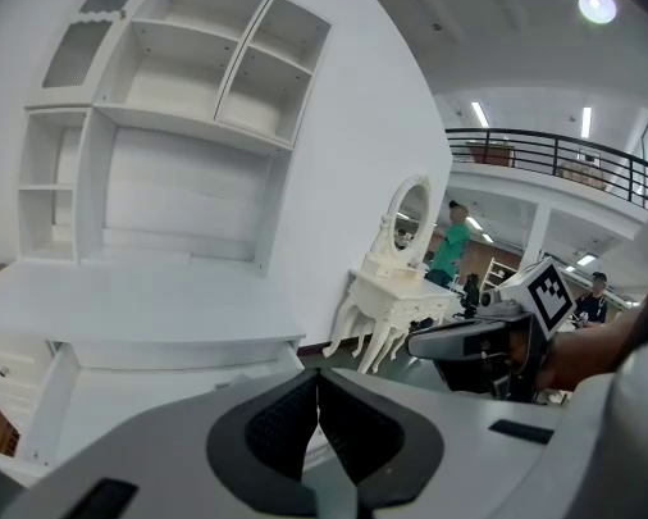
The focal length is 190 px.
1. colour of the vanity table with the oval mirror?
White or off-white
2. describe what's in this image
A wrist-camera view of black gripper fingers in front of a white desk with an open drawer and shelves above, with a vanity table, people and a railed balcony in the background.
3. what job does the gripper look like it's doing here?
It seems to be working at an open, empty drawer, maybe opening or closing it.
4. the depth at the drawer seen at (149, 385) (millimeters)?
286
